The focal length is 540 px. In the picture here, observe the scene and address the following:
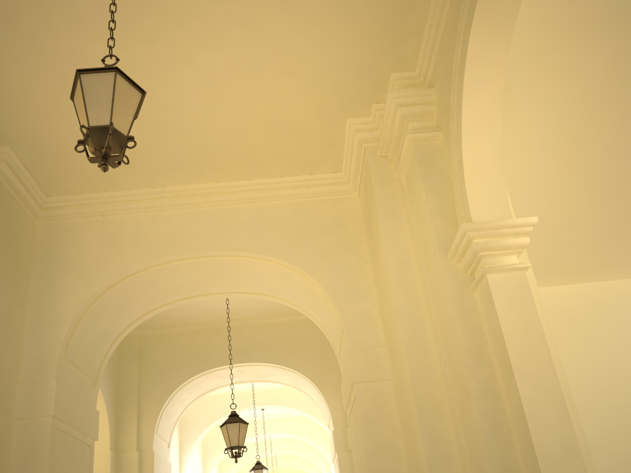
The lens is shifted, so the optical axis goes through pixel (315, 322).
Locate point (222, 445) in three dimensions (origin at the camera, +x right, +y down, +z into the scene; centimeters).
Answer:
(-340, 449, 1968)

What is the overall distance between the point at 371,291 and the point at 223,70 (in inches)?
123

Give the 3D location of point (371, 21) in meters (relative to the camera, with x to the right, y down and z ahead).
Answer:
(0.57, -3.06, 5.48)

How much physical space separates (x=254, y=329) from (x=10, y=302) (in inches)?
225

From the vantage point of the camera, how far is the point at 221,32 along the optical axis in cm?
540

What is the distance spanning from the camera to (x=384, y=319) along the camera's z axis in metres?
6.65

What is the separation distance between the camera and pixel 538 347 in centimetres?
449

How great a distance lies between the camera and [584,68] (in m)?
6.50

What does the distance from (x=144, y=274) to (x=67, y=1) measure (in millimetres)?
3361

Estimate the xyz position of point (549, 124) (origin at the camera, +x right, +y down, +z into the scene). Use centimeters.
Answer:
(317, -269, 732)

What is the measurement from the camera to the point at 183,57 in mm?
5613

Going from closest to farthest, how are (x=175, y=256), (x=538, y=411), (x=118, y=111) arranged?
(x=118, y=111) < (x=538, y=411) < (x=175, y=256)

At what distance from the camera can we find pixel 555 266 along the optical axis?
11306mm

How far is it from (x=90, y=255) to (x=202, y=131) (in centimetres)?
226

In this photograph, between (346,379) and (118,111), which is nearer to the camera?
(118,111)

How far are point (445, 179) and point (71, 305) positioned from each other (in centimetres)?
483

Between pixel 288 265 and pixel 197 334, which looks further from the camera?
pixel 197 334

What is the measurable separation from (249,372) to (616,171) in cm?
792

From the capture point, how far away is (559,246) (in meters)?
10.5

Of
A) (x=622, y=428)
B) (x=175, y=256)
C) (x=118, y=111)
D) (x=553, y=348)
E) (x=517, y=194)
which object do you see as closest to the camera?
(x=118, y=111)

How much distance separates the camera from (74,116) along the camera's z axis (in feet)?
20.2

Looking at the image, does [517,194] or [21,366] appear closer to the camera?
[21,366]

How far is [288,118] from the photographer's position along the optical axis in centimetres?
655
